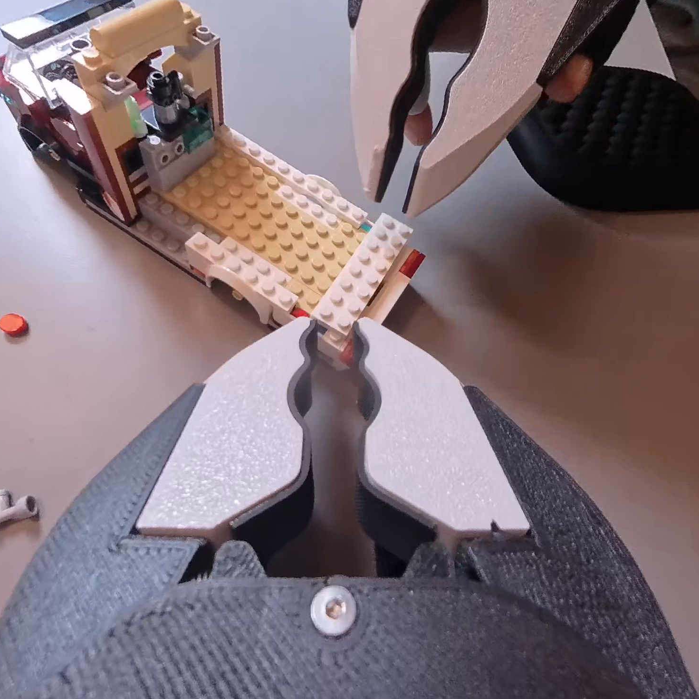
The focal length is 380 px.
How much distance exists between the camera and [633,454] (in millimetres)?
181

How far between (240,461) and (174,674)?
0.034 meters

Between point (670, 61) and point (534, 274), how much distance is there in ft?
9.814

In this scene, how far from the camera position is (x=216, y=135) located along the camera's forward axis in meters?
0.173

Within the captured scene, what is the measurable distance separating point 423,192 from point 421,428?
0.096m

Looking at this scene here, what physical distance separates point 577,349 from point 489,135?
0.402ft

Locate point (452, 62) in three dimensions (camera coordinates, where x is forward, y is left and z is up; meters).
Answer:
(0.286, -0.075, 0.213)

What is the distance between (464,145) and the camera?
0.426 ft

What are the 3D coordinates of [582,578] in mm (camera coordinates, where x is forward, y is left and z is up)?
(58, -35, -34)

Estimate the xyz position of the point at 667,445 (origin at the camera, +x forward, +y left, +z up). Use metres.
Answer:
(0.188, -0.151, -0.046)

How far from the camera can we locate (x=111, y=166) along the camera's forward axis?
0.136m

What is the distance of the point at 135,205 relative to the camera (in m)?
0.156

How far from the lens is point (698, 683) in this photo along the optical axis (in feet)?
0.480

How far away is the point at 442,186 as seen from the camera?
0.141 meters

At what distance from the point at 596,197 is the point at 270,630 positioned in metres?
0.285

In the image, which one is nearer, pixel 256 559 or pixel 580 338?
pixel 256 559

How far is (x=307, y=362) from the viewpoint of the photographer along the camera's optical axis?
0.340ft

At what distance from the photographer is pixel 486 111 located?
12.4 cm

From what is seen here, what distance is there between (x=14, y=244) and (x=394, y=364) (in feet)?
0.540
